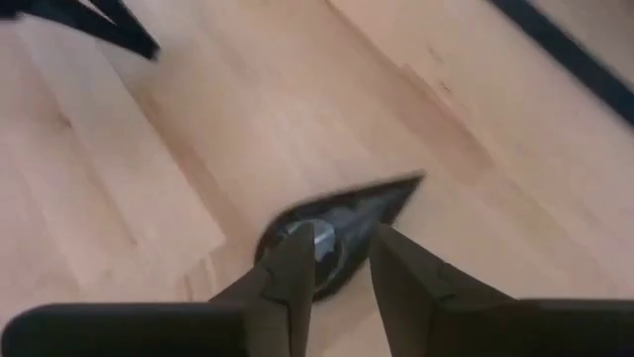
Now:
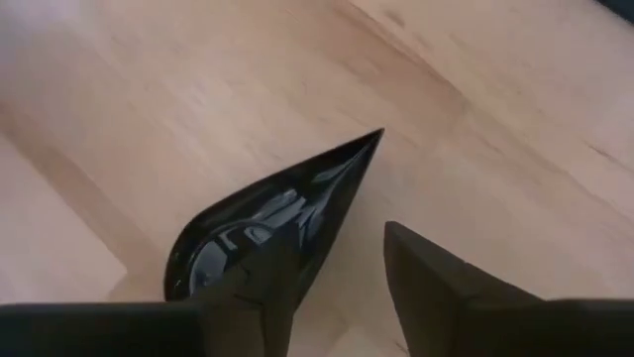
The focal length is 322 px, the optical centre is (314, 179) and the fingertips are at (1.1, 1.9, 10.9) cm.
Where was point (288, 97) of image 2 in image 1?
[357, 134]
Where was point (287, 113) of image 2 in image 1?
[357, 145]
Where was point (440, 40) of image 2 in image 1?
[478, 111]
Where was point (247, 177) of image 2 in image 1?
[319, 184]
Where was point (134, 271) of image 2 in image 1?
[231, 241]
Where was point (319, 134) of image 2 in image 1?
[378, 164]
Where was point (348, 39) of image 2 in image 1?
[409, 99]
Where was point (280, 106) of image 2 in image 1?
[352, 139]
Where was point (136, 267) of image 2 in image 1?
[233, 238]
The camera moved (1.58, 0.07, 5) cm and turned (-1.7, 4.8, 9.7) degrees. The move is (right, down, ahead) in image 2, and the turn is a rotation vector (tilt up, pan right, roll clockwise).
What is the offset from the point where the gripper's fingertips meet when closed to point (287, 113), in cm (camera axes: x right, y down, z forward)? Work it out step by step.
Same point in image 1: (357, 145)
Lens distortion: small
Corrected for the turn = (357, 145) rotated by (1.7, -4.8, -9.7) degrees = (323, 131)
Parallax in x = 323 - 287 = 36 px
Pixels from centre = 323 - 314 = 9 px
Depth = (focal length · move right - pixels from centre · move ahead) / parallax = (322 · 1.58 - 9 · 5) / 36 = (508.76 - 45) / 36 = 463.76 / 36 = 12.9 cm
Right of the camera = (x - centre x) · depth / focal length = (287 - 314) · 12.9 / 322 = -1.1 cm
Down from the camera = (y - centre y) · depth / focal length = (113 - 179) · 12.9 / 322 = -2.6 cm
From the fingertips = (right, down, depth) - fingertips = (-1.1, -2.6, 12.9) - (1.1, 1.9, 10.9) = (-2.2, -4.5, 2.0) cm
Between the fingers? no
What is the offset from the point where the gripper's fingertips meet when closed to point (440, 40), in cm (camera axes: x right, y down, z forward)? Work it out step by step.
Same point in image 1: (478, 111)
Lens distortion: small
Corrected for the turn = (478, 111) rotated by (1.7, -4.8, -9.7) degrees = (433, 80)
Parallax in y = 80 - 40 = 40 px
Pixels from centre = 80 - 179 = -99 px
Depth = (focal length · move down - pixels from centre · move ahead) / parallax = (322 · 0.07 - (-99) · 5) / 40 = (22.54 - (-495)) / 40 = 517.54 / 40 = 12.9 cm
Right of the camera = (x - centre x) · depth / focal length = (440 - 314) · 12.9 / 322 = 5.0 cm
Down from the camera = (y - centre y) · depth / focal length = (40 - 179) · 12.9 / 322 = -5.6 cm
From the fingertips = (right, down, depth) - fingertips = (5.0, -5.6, 12.9) - (1.1, 1.9, 10.9) = (3.9, -7.5, 2.0) cm
Between the fingers? no
